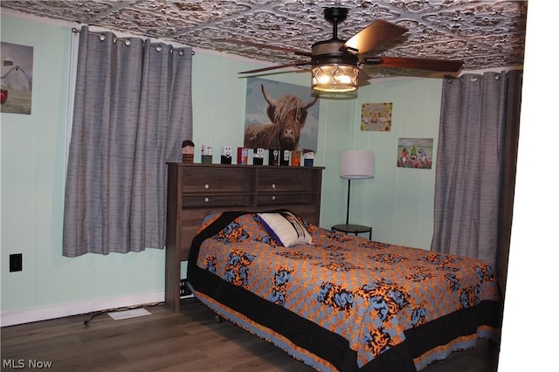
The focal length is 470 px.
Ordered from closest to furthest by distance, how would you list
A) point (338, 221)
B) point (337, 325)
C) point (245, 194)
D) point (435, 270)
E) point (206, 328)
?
point (337, 325) → point (435, 270) → point (206, 328) → point (245, 194) → point (338, 221)

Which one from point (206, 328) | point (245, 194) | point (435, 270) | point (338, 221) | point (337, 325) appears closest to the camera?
point (337, 325)

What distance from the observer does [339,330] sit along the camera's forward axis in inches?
102

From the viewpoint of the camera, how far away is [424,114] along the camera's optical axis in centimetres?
500

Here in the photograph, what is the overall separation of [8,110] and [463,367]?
370 cm

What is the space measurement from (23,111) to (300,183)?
2686 millimetres

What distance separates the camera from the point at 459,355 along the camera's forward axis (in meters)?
3.33

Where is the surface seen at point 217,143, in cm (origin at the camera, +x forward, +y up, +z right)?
(452, 41, -60)

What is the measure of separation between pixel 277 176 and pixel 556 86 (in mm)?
4265

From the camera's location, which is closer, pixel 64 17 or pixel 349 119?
pixel 64 17

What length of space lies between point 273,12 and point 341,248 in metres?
1.93

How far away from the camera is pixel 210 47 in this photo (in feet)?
14.0

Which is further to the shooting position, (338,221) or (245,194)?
(338,221)

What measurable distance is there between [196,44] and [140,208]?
1.54 m

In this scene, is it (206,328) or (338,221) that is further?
(338,221)

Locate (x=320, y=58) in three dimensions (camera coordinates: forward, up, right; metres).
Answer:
(2.70, 0.74, 0.24)

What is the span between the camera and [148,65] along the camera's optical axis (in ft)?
12.9

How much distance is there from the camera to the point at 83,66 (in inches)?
142

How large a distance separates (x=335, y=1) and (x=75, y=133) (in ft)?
7.18

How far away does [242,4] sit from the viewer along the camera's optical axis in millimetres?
2955

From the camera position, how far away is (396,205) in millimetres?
5246

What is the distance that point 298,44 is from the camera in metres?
3.91

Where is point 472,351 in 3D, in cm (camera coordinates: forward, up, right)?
(342, -122, 142)
